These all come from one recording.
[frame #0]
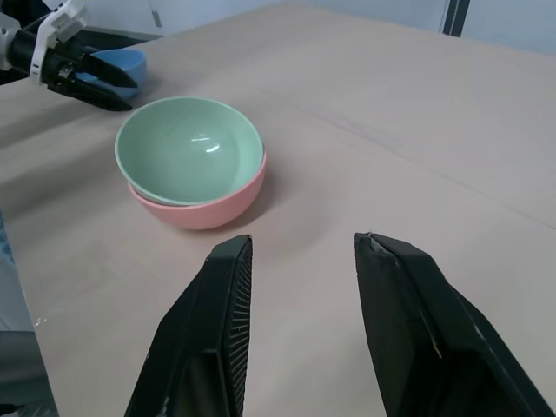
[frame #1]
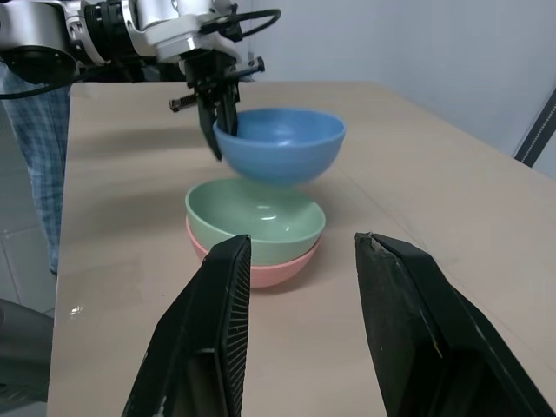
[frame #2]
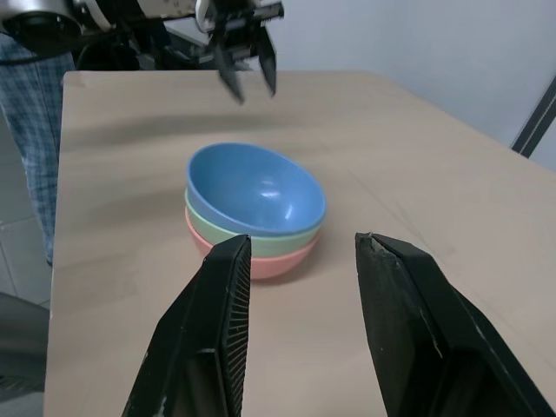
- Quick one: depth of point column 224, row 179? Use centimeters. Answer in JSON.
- {"result_cm": 35.0}
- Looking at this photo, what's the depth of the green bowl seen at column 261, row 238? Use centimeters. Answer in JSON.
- {"result_cm": 27.3}
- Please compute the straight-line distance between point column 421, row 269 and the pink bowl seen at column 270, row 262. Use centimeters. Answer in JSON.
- {"result_cm": 22.3}
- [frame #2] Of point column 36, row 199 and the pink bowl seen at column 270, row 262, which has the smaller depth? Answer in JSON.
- {"result": "pink bowl seen at column 270, row 262"}
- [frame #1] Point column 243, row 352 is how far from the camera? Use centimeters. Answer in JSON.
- {"result_cm": 7.4}
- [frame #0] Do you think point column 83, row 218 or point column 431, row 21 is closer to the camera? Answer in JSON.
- {"result": "point column 83, row 218"}
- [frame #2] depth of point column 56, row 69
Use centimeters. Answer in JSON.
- {"result_cm": 82.6}
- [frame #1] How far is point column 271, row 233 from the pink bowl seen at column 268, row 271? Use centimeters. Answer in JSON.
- {"result_cm": 8.5}
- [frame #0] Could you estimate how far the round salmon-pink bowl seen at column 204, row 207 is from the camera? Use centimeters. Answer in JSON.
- {"result_cm": 27.5}
